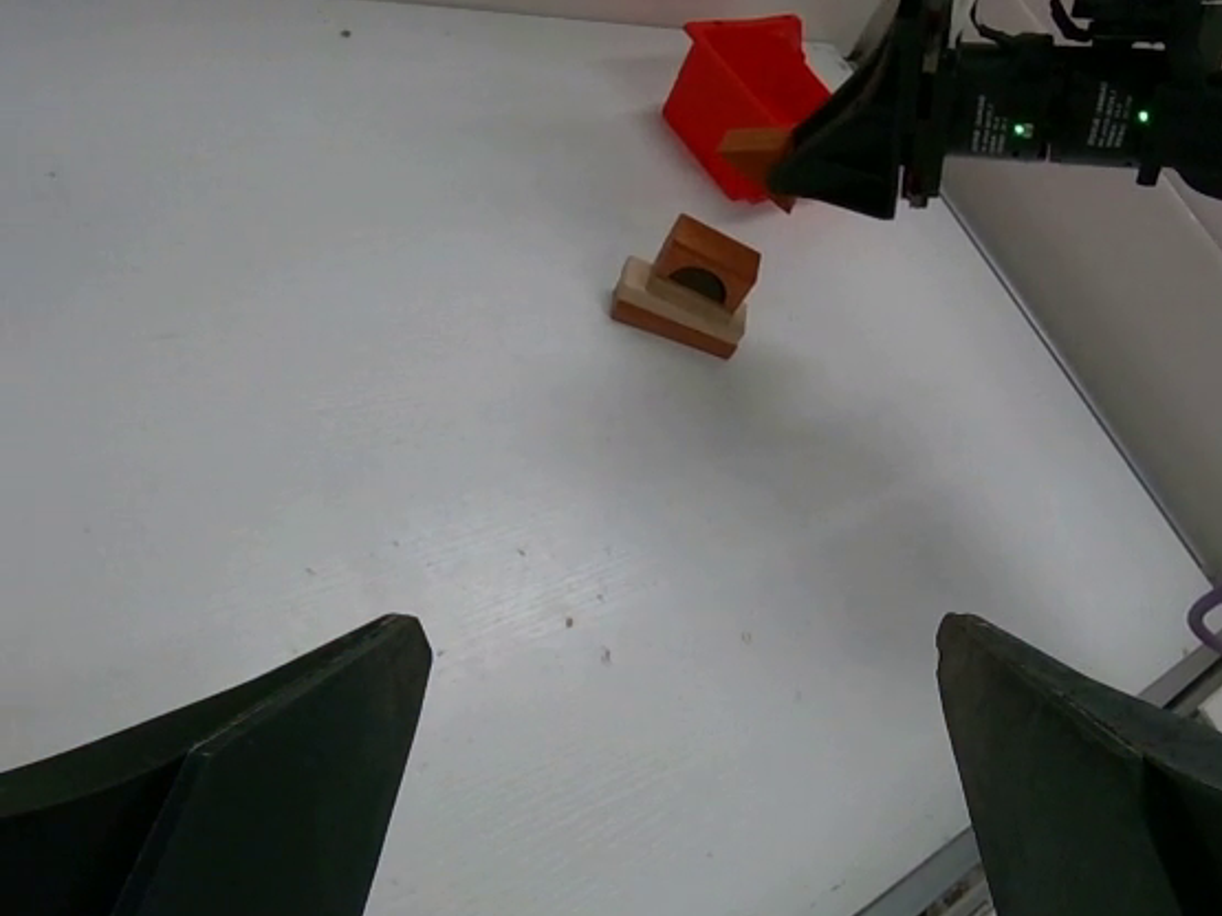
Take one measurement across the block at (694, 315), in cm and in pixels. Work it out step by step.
Physical size ≈ 9.0 cm
Edge pixels: (616, 284), (741, 334)
Size in pixels = √((741 − 616)² + (334 − 284)²) = 135 px
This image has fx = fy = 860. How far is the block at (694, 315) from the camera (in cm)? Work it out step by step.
Distance = focal length × physical size / size in pixels = 860 × 9.0 / 135 = 57.3 cm
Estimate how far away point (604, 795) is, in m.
0.427
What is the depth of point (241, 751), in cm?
9.3
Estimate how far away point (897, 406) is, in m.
0.669
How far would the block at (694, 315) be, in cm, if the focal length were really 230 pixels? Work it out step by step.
Distance = focal length × physical size / size in pixels = 230 × 9.0 / 135 = 15.3 cm
